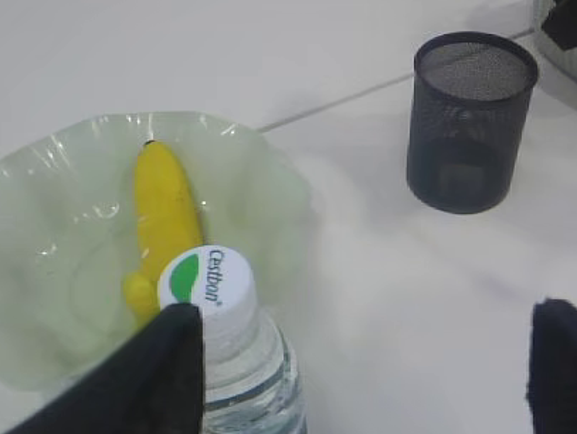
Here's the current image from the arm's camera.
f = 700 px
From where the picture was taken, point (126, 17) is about 698 mm away.
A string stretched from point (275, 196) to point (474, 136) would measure 135 mm.
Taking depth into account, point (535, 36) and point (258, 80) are 264 mm apart.
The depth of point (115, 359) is 101 mm.
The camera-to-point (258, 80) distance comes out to 619 mm.
